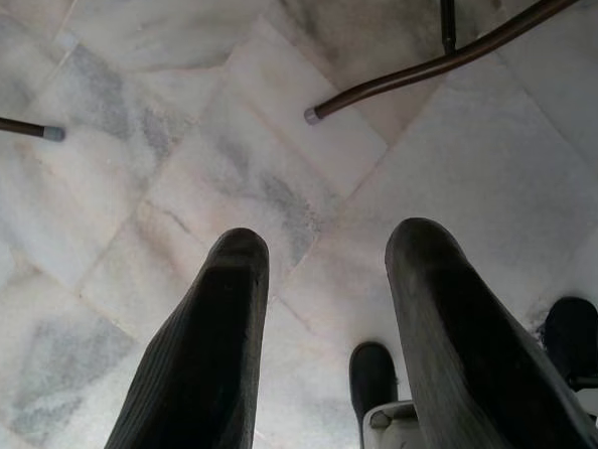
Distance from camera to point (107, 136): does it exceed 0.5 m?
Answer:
yes
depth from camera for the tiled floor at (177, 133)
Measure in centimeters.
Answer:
I'd estimate 71.2 cm.
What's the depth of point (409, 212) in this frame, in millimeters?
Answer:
Point (409, 212) sits about 669 mm away.
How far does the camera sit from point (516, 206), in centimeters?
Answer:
Around 65.5 cm.
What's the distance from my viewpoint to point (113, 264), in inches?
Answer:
It's 27.7 in away.
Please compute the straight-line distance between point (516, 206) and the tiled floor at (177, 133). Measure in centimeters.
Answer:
It's about 57.9 cm.
